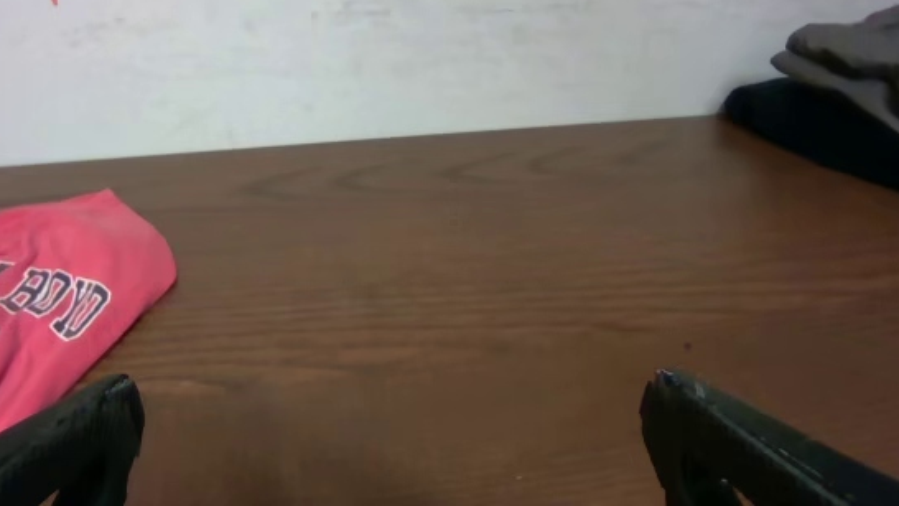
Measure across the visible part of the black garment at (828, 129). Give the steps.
Physical size ≈ 7.5 cm
Endpoints: (815, 160), (843, 96)
Size in the image = √((843 − 815)² + (160 − 96)²) = 70 px
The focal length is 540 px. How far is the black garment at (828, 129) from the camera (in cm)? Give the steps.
Depth = focal length × physical size ÷ size in the image = 540 × 7.5 ÷ 70 = 57.9 cm
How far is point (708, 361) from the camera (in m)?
0.332
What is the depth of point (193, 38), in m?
0.544
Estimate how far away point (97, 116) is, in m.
0.567
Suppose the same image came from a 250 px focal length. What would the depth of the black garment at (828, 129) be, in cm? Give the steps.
Depth = focal length × physical size ÷ size in the image = 250 × 7.5 ÷ 70 = 26.8 cm
